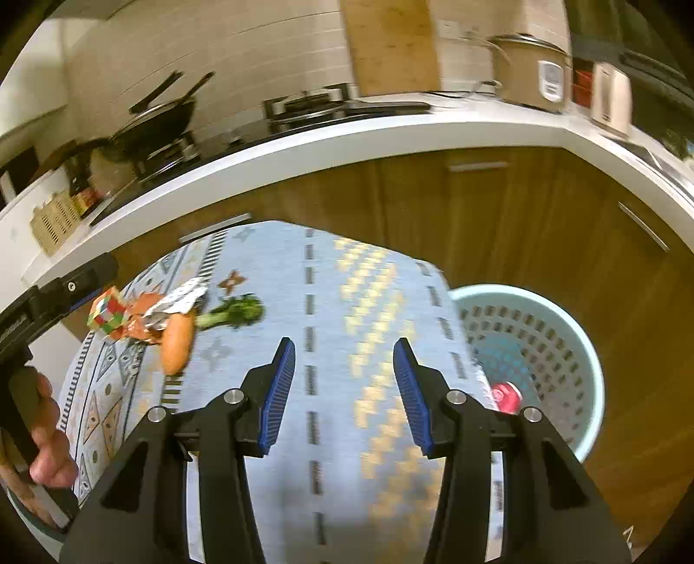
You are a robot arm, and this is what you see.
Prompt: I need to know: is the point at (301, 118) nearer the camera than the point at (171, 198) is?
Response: No

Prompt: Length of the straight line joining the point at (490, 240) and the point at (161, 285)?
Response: 681 millimetres

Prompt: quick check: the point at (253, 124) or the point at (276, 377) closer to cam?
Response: The point at (276, 377)

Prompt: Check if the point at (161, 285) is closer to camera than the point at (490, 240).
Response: Yes

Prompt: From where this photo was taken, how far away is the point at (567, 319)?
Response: 254 millimetres

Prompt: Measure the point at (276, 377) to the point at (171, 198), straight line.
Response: 407 millimetres

